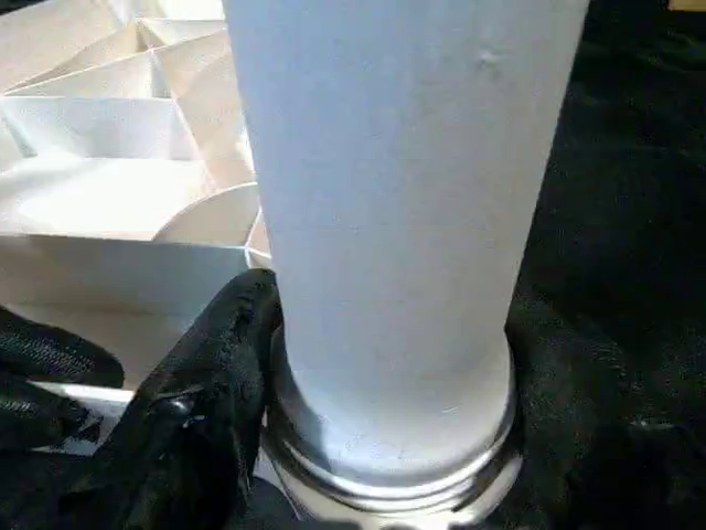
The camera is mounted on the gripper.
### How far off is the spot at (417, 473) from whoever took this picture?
78 millimetres.

